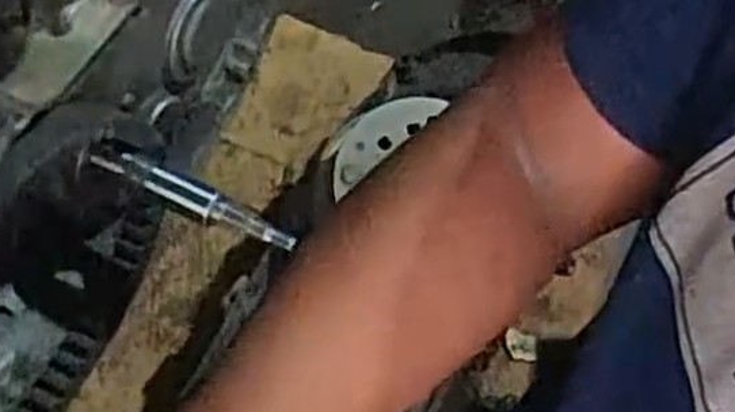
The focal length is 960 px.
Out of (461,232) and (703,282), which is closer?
(703,282)

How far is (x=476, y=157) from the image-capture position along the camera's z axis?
37.5 cm

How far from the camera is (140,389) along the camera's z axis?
64.0 cm

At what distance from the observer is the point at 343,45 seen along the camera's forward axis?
2.447ft

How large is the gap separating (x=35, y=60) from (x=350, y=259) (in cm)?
14.0

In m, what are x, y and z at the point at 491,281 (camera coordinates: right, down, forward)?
(0.050, 0.030, 0.385)

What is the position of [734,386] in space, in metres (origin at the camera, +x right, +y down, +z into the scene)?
(0.105, 0.051, 0.276)

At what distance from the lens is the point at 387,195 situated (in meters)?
0.386

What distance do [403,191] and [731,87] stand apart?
0.135 meters

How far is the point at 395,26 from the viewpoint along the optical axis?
178.8 centimetres

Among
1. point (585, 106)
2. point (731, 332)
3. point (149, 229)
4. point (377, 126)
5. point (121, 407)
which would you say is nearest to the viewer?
point (731, 332)

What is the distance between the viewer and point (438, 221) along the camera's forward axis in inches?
14.58

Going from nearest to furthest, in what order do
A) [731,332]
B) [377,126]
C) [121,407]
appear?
1. [731,332]
2. [377,126]
3. [121,407]

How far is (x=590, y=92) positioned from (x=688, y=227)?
0.082m

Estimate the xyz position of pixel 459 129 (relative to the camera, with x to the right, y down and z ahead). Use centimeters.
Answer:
(3.7, -3.1, 38.9)

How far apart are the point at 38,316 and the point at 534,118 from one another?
0.246 m

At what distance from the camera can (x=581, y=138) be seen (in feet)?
1.198

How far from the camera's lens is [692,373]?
11.55 inches

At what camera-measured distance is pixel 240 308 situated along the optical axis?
0.576 meters

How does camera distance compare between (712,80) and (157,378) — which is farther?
(157,378)

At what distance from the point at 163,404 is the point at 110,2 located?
1.142ft

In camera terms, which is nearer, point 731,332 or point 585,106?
point 731,332
